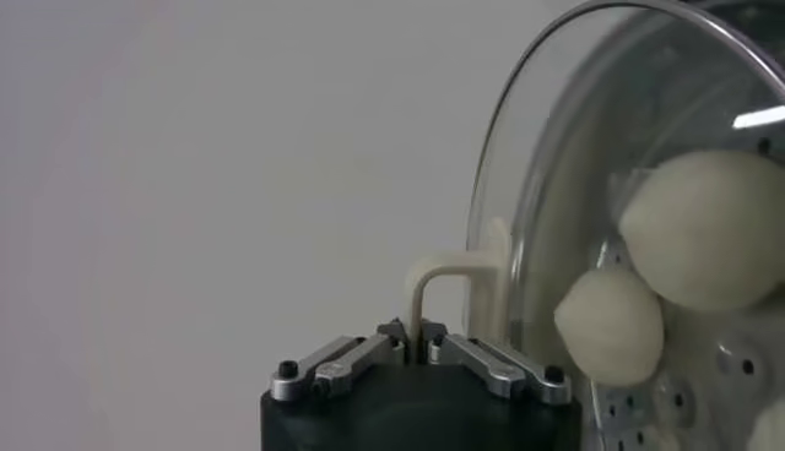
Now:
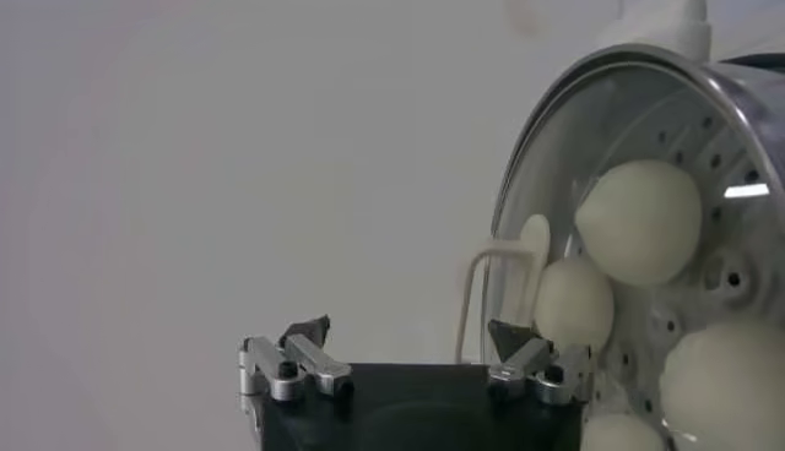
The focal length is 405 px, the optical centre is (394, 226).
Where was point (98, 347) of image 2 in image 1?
[93, 357]
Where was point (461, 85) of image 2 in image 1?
[476, 68]
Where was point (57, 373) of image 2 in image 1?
[52, 383]
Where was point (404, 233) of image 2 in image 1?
[412, 235]
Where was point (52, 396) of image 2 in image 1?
[48, 407]
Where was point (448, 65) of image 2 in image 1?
[460, 46]
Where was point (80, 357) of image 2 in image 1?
[75, 367]
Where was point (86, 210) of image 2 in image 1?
[76, 213]
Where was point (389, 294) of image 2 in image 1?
[397, 303]
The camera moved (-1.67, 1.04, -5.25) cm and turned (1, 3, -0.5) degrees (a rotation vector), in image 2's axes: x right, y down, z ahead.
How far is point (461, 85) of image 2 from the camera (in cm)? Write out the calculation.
Same point in image 1: (476, 68)
Lens distortion: small
Corrected for the turn = (476, 68) rotated by (-1, -3, 0.5) degrees = (455, 78)
Shift in y = 78 - 85 = -7 px, too small to triangulate
Estimated depth ≈ 53.0 cm
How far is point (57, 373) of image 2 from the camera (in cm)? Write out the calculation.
Same point in image 1: (52, 383)
Lens distortion: small
Corrected for the turn = (52, 383) rotated by (-1, -3, 0.5) degrees = (10, 396)
Shift in x = 10 - 57 = -47 px
Pixels from centre = 10 - 394 = -384 px
Depth = (focal length * move right - pixels from centre * move ahead) / shift = (405 * (-1.67) - (-384) * (-5.25)) / (-47) = (-676.35 - 2016) / (-47) = -2692.35 / (-47) = 57.3 cm
